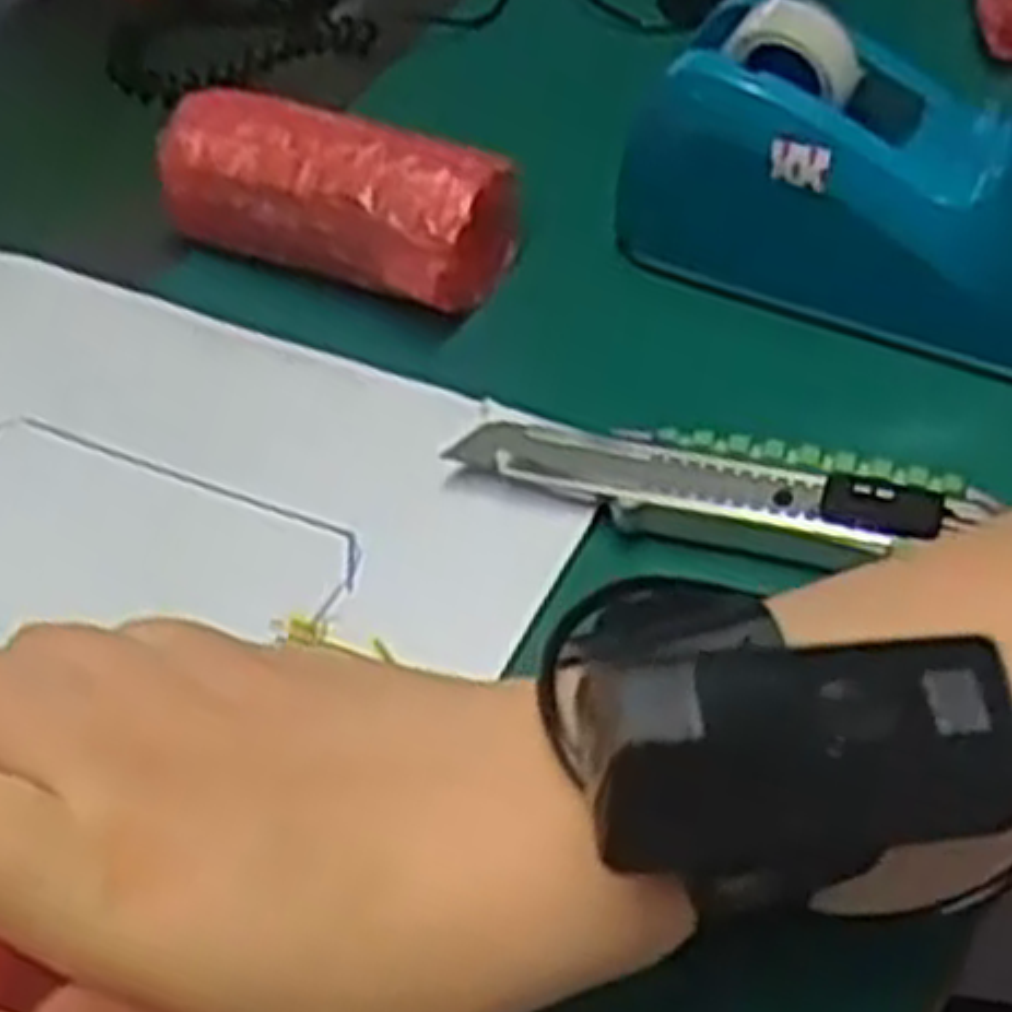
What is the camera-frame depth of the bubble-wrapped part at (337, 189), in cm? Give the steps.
Opposite edges: (157, 145), (515, 248)
Real size parallel to the image plane: about 11.4 cm
Apparent size = sqrt((515 - 157)^2 + (248 - 145)^2) = 373 px
Focal length: about 1640 px
Distance from the camera = focal length * real size / apparent size = 1640 * 11.4 / 373 = 50.1 cm
